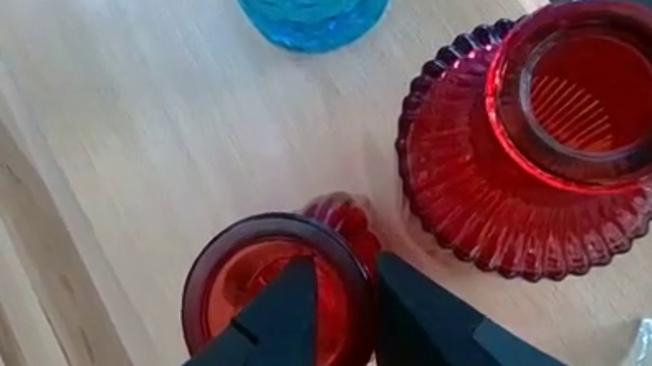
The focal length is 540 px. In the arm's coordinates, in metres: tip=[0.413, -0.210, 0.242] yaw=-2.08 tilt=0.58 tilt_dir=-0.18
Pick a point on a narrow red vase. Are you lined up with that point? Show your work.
Narrow red vase: at (335, 323)
Spot straight below the gripper: (343, 275)
Offset right in the picture: about -0.001 m
Offset up in the picture: about -0.009 m
Picture right, in the arm's axes = (cos(yaw), sin(yaw)) = (cos(-2.08), sin(-2.08)) = (-0.487, -0.873)
Picture up, in the arm's axes = (-sin(yaw), cos(yaw)) = (0.873, -0.487)
Move = offset right * picture right + offset up * picture up = -0.001 * (-0.487, -0.873) + (-0.009) * (0.873, -0.487) = (-0.007, 0.005) m
Goal = tip + move = (0.413, -0.210) + (-0.007, 0.005) = (0.406, -0.205) m
Distance to move = sqrt((-0.007)^2 + 0.005^2) = 0.009 m
Lined up (within 0.02 m)? 0.009 < 0.02, so yes
